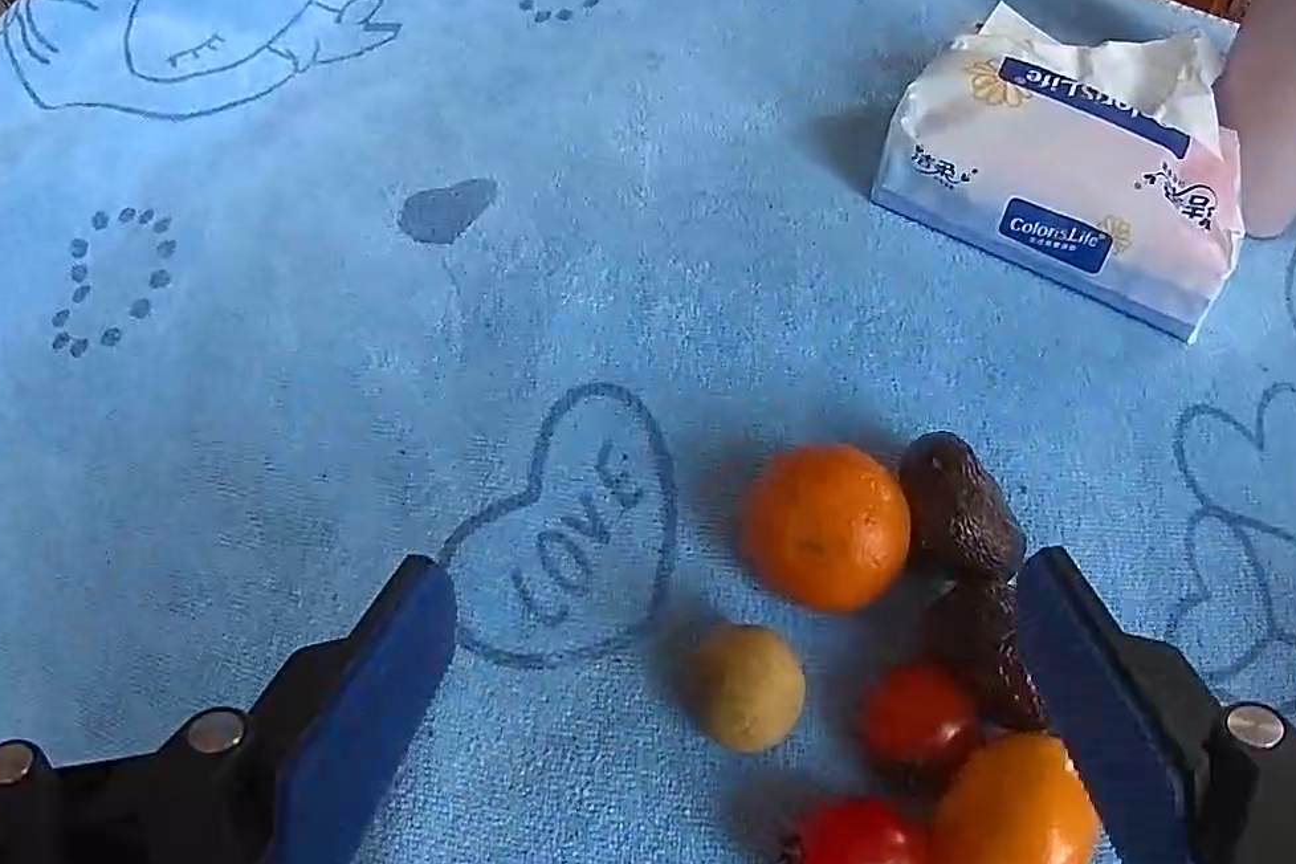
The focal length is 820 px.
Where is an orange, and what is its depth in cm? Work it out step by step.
Location: (826, 521)
Edge pixels: (741, 528), (909, 528)
Apparent size = 909 - 741 = 168 px
True size ≈ 3.8 cm
Distance from the camera = focal length × true size / apparent size = 820 × 3.8 / 168 = 18.5 cm
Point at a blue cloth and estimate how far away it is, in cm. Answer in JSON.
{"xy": [347, 223], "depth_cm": 25.0}
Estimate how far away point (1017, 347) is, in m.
0.24
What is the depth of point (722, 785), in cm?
16.0
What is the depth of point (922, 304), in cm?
25.2
